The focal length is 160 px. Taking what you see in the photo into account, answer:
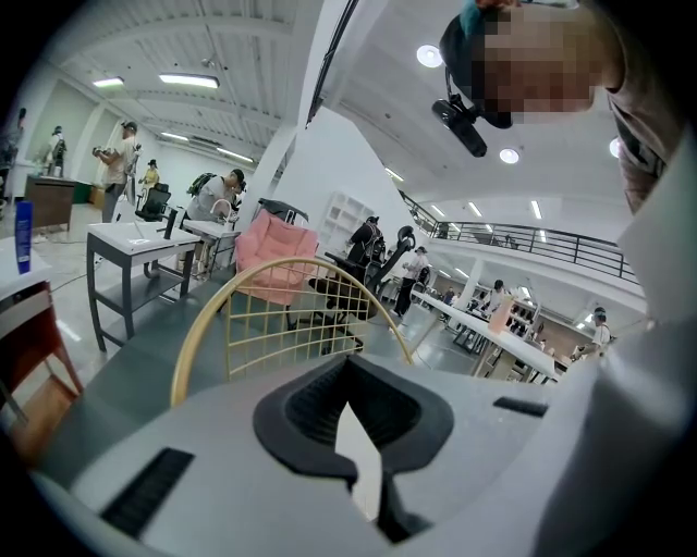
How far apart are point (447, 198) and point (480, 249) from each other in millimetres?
3450

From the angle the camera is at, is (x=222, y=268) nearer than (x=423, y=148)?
Yes

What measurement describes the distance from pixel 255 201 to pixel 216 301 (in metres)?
2.555

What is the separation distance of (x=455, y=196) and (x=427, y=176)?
1662 mm

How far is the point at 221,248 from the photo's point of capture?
5.129 ft

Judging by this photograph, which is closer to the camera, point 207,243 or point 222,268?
point 207,243

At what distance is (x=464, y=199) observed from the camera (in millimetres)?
6075

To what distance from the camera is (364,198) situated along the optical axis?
357.9cm

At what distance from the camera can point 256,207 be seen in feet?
7.003

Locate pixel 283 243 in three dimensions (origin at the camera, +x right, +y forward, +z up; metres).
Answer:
(-0.635, 1.560, 0.308)

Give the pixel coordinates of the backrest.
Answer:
(284, 317)

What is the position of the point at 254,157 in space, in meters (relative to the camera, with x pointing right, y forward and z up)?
(-2.715, 3.798, 3.425)

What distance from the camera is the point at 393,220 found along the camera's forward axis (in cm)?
401.7

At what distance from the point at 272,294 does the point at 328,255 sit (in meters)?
0.513

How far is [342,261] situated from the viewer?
113.3 cm

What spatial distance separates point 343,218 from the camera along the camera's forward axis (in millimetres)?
3445

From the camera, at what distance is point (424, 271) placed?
3.377 m

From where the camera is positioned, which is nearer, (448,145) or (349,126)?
(349,126)
